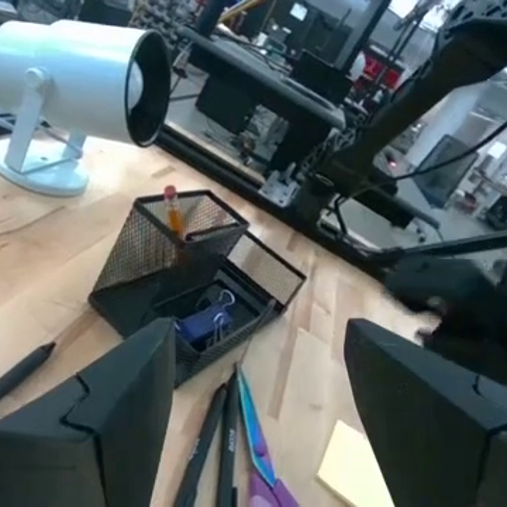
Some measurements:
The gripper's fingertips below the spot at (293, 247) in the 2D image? Yes.
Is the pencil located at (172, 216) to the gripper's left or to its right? Left.
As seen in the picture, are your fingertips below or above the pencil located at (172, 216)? Below.
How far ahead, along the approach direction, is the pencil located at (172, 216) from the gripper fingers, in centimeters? 24.4cm.
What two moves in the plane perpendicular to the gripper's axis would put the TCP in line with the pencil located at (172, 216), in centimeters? Left by 4.8cm, down by 3.4cm.
